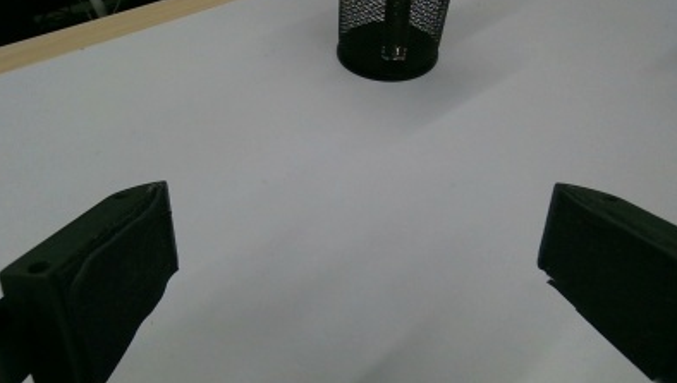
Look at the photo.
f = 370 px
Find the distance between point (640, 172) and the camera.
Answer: Around 22.8 cm.
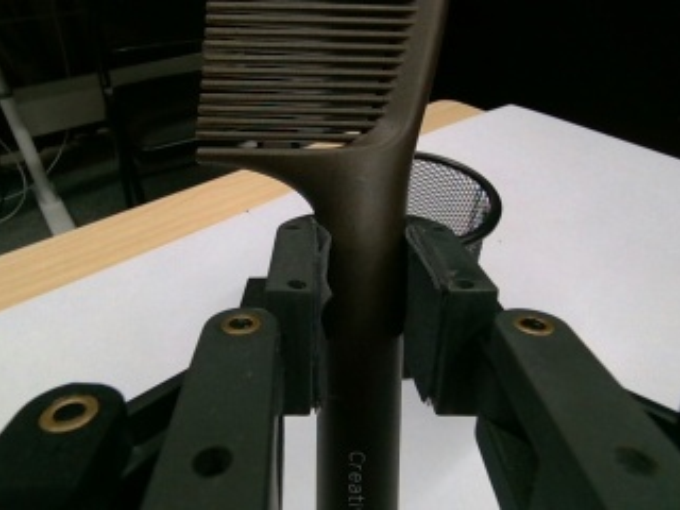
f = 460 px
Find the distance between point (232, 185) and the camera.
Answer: Around 45.8 cm.
